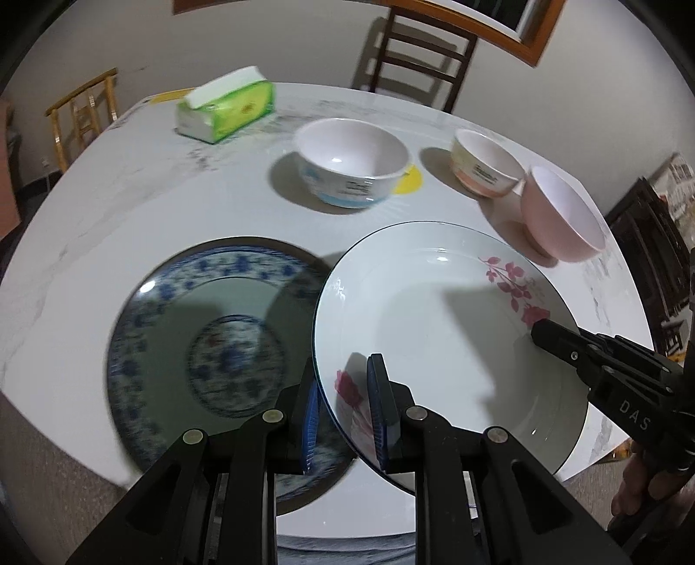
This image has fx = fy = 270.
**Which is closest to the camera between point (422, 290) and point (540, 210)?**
point (422, 290)

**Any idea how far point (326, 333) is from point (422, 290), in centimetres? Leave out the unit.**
7.6

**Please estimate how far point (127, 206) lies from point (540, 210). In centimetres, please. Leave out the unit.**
48.9

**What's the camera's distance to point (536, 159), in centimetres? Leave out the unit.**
50.0

